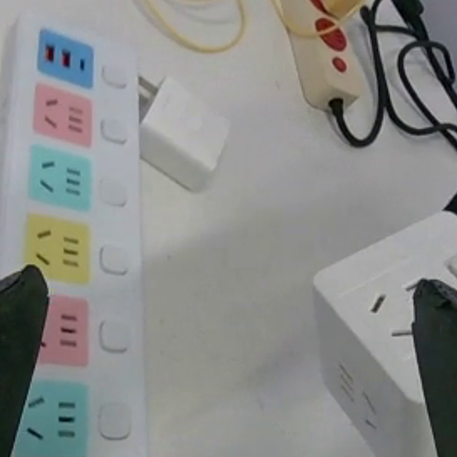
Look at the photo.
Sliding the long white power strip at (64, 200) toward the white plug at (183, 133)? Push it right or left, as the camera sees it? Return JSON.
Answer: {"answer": "right"}
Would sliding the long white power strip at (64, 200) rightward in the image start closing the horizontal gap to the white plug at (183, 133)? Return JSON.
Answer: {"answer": "yes"}
